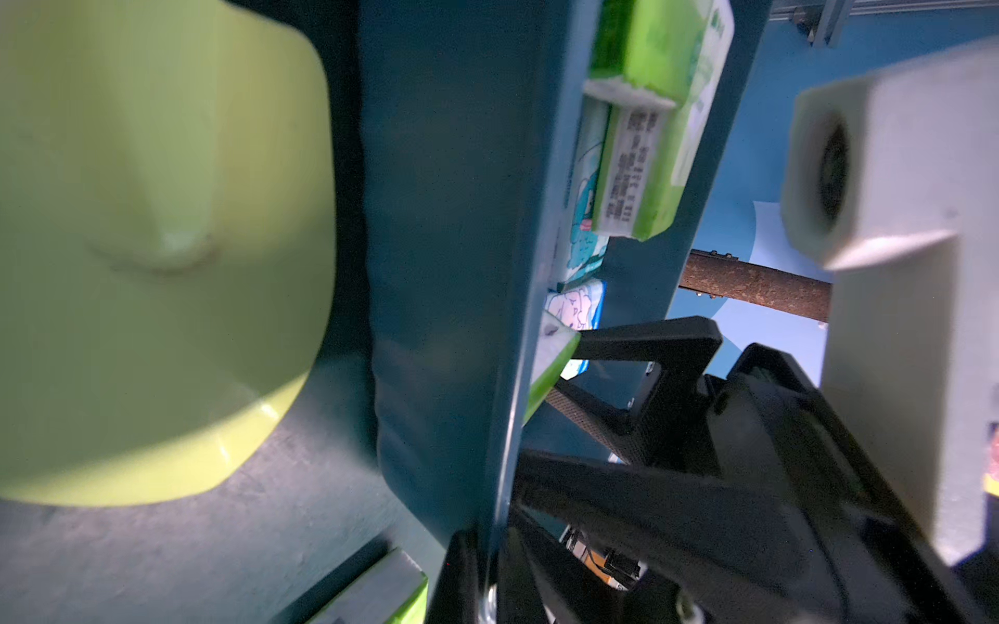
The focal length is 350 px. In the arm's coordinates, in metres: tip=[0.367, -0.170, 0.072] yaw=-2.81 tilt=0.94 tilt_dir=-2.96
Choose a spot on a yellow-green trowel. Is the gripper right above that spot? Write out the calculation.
Yellow-green trowel: pixel (162, 243)
Spot straight below the gripper: (356, 424)
Gap right in the image ~ -0.027 m
Gap up in the image ~ 0.074 m
Image right, in the arm's axes = (cos(yaw), sin(yaw)) = (cos(-2.81), sin(-2.81)) = (-0.946, -0.326)
Image up, in the arm's axes = (-sin(yaw), cos(yaw)) = (0.326, -0.946)
Move = gap right * image right + gap up * image up = -0.027 * (-0.946, -0.326) + 0.074 * (0.326, -0.946) = (0.050, -0.061) m
Target = tip + move = (0.367, -0.170) + (0.050, -0.061) = (0.417, -0.231) m
Distance to move = sqrt(0.050**2 + (-0.061)**2) = 0.079 m
Lined up (within 0.02 m)? 0.079 >= 0.02, so no
